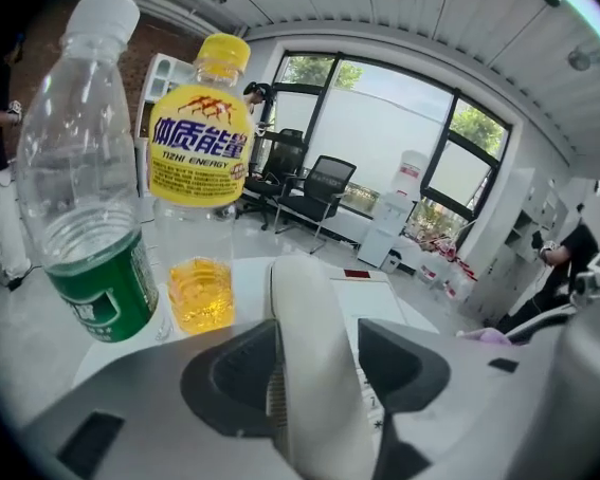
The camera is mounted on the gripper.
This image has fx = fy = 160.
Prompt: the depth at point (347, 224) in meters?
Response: 1.99

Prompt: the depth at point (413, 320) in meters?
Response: 0.22

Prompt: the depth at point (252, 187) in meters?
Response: 1.64

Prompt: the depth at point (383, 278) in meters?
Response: 0.20

